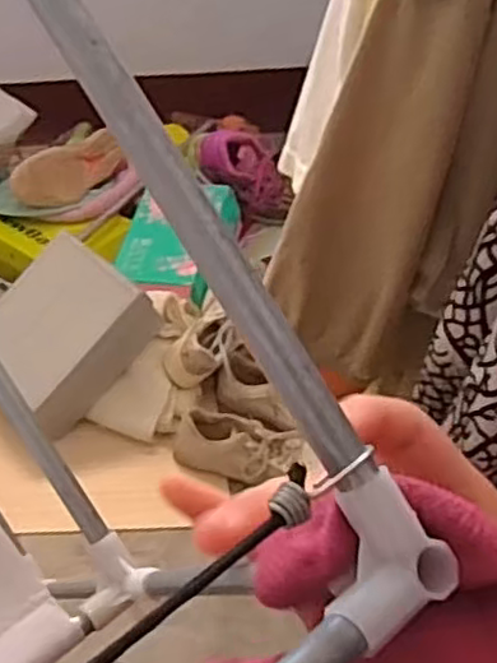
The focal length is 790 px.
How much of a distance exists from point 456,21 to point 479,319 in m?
0.149

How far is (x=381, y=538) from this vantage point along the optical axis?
0.205m

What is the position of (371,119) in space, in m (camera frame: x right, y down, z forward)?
(0.065, -0.114, 0.479)

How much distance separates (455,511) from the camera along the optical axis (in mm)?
210

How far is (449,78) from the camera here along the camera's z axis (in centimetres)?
45.5

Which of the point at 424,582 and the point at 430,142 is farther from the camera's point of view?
the point at 430,142

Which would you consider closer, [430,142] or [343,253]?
[430,142]

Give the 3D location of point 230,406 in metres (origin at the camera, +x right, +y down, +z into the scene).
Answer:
(-0.036, 0.138, 1.427)

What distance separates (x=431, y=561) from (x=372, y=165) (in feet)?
1.065

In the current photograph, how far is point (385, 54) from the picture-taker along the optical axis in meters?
0.461

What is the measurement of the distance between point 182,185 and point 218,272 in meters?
0.023

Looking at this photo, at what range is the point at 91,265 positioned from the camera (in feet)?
4.596

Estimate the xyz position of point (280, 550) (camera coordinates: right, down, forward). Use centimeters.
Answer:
(0.9, 5.8, 20.8)

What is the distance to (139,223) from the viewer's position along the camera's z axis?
1605mm

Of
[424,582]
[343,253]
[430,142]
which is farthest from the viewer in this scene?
[343,253]

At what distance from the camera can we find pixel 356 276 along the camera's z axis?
538 mm

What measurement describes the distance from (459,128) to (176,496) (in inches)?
11.34

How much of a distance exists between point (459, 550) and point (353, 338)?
1.182 feet

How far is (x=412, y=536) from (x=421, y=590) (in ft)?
0.045

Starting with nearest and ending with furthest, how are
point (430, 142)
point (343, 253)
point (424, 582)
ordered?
point (424, 582) → point (430, 142) → point (343, 253)

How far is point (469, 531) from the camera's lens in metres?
0.208

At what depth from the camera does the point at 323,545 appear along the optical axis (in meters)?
0.206
